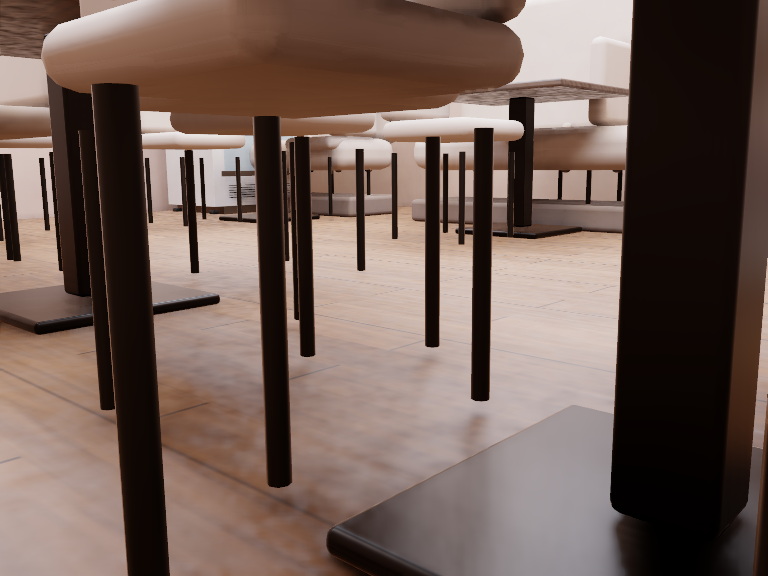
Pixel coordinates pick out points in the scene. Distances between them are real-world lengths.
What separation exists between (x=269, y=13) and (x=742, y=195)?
437 mm

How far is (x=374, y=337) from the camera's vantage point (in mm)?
1539

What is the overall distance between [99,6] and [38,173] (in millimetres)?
4478

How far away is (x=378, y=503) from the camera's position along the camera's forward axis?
2.376 ft

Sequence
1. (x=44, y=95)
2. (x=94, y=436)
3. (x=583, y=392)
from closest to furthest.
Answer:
(x=94, y=436), (x=583, y=392), (x=44, y=95)

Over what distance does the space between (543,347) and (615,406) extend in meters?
0.780

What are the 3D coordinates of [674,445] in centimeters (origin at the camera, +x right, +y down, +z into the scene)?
(25.3, 13.7, 63.3)

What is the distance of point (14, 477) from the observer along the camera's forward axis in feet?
2.825

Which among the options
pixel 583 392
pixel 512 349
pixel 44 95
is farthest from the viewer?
pixel 44 95

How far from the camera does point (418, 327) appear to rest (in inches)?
64.12

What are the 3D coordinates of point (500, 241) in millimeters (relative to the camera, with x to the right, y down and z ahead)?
(544, -217, 3390)

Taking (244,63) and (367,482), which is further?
(367,482)

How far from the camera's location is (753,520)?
68.1 centimetres

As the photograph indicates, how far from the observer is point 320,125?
6.978ft

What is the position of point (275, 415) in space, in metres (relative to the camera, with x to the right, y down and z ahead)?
(-0.115, 0.135, 0.767)

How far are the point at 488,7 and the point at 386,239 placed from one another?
8.398 ft

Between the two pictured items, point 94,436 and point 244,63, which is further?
point 94,436

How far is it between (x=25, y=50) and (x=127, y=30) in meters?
1.496

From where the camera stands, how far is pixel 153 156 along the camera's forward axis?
5798 millimetres

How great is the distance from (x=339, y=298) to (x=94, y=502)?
4.026ft

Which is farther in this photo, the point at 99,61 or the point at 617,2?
the point at 617,2

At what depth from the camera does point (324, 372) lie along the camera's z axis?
1283mm

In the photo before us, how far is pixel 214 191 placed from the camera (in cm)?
534.0
